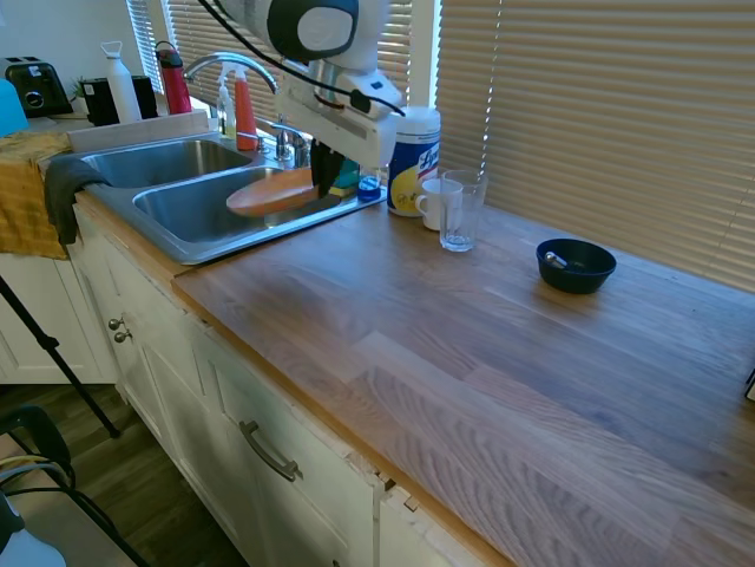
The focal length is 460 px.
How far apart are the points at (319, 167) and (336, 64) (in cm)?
17.1
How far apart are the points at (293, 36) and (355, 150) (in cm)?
18.5
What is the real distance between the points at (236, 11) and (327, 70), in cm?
11.9
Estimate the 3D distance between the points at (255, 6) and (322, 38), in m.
0.07
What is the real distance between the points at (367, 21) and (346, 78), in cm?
6.8
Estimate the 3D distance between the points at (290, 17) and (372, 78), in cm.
14.9
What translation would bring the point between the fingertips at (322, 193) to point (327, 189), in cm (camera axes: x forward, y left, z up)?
-1.5, -0.9, 0.3
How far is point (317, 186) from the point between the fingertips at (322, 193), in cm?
2.0
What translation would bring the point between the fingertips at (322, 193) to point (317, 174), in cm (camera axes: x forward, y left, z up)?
-2.9, 0.4, 2.4
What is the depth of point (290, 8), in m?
0.47
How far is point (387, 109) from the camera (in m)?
0.59
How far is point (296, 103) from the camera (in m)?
0.67
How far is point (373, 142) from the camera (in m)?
0.62
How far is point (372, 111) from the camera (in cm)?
58.6
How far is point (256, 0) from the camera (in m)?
0.48
